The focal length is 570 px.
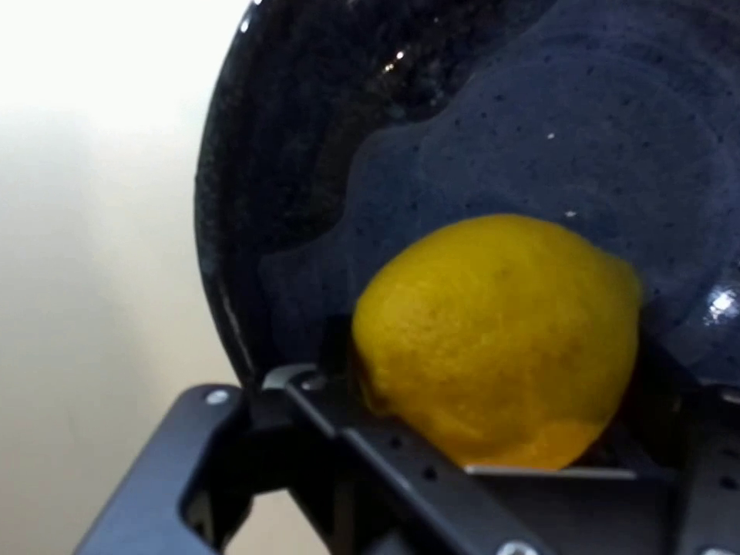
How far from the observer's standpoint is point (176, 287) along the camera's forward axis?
0.21m

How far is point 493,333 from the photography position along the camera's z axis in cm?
12.9

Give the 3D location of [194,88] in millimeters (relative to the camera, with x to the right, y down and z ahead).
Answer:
(-60, -65, 197)

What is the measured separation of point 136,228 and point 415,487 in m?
0.16

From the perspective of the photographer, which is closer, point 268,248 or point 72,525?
point 268,248

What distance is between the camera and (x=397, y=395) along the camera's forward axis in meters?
0.13

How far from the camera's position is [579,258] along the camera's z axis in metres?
0.14

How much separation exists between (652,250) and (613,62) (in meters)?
0.06

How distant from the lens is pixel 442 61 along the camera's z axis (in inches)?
6.72

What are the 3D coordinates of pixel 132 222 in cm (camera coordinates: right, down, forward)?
(-8.6, -2.0, 20.7)

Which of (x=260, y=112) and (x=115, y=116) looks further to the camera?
(x=115, y=116)

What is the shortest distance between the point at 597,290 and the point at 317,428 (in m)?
0.08

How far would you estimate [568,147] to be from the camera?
0.556 feet

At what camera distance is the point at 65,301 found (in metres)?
0.22

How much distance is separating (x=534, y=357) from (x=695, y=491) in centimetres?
5.0

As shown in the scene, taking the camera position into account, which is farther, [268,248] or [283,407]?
[268,248]

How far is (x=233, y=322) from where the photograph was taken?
143mm
